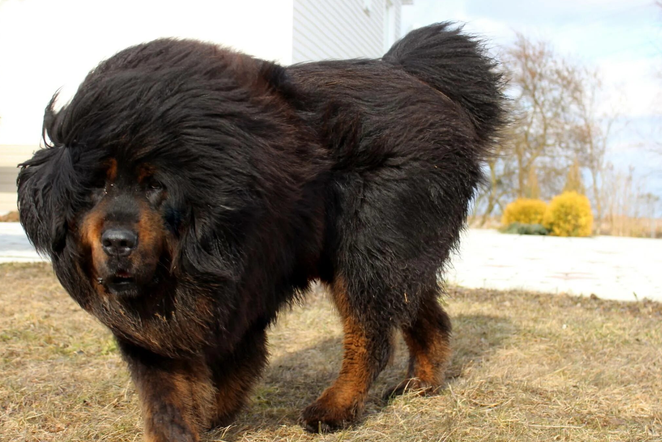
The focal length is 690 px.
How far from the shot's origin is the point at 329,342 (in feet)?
16.0

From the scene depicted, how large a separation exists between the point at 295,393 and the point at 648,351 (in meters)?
2.52

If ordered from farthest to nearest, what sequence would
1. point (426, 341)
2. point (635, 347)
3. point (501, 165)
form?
point (501, 165), point (635, 347), point (426, 341)

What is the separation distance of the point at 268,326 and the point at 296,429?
0.49 m

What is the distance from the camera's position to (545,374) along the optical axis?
404cm

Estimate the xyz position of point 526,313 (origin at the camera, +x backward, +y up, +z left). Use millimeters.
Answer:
(-5916, -794, -1682)

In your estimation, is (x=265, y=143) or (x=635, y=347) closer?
(x=265, y=143)

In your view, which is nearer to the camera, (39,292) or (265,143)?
(265,143)

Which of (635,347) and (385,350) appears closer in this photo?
(385,350)

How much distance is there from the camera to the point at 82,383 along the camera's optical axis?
12.3 feet

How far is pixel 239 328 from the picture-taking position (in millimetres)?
2735

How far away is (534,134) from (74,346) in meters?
17.4

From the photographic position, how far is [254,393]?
361cm

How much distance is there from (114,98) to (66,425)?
1.63 metres

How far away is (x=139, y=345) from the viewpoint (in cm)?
258

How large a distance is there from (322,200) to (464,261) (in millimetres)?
7327

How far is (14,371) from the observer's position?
3914mm

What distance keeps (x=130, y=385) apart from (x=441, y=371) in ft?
5.51

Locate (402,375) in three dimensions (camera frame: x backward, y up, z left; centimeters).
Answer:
(-412, -92, -42)

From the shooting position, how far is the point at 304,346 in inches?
189

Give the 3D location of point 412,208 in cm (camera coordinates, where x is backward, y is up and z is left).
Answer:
(-311, 6, -37)

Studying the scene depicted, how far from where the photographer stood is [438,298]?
12.6 ft

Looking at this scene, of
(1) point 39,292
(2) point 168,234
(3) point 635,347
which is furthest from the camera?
(1) point 39,292
